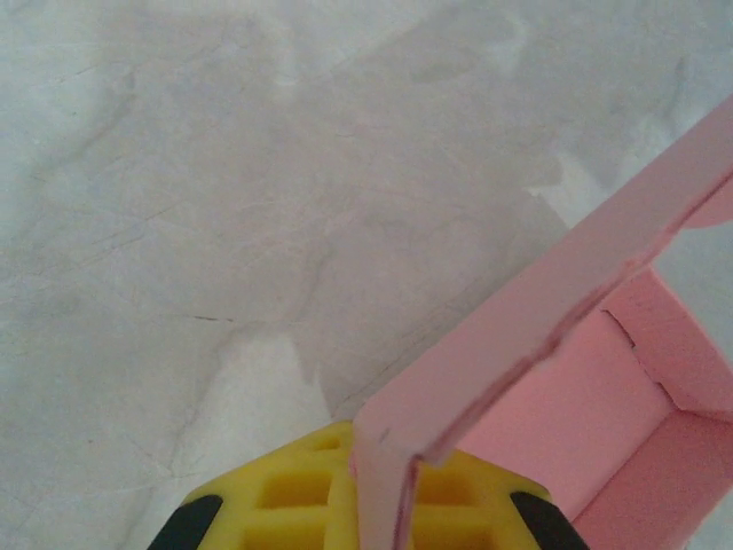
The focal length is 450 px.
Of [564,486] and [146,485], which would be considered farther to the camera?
[564,486]

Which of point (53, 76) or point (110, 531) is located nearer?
point (110, 531)

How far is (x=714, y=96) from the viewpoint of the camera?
0.981 ft

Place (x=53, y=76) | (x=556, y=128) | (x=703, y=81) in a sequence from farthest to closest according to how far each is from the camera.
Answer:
(x=703, y=81)
(x=556, y=128)
(x=53, y=76)

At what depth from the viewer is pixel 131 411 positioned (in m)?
0.195

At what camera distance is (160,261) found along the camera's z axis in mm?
214

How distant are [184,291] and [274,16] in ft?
0.559

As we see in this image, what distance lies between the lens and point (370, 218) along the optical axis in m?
0.237

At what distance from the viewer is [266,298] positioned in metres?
0.217

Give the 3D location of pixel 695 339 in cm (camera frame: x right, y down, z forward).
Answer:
(15.1, 2.8, 20.1)

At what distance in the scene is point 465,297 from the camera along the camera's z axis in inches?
9.18

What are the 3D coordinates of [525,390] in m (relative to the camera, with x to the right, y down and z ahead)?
(0.080, 0.055, 0.217)

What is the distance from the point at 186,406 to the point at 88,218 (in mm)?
102

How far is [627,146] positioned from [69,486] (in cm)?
34.4

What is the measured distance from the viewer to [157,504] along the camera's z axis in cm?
18.7

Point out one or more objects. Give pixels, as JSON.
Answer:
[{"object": "pink box wall", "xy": [515, 343]}]

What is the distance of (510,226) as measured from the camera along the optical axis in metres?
0.249

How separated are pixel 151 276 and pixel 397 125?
15.4 cm
